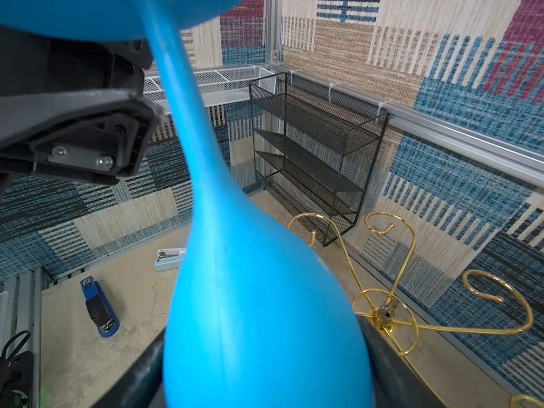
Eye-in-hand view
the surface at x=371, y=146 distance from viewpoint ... 49.4 cm
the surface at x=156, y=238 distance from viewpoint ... 72.5 cm
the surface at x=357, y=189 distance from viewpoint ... 55.5 cm
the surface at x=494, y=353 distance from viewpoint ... 48.8 cm
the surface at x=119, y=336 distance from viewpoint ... 49.1 cm
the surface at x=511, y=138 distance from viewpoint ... 35.6 cm
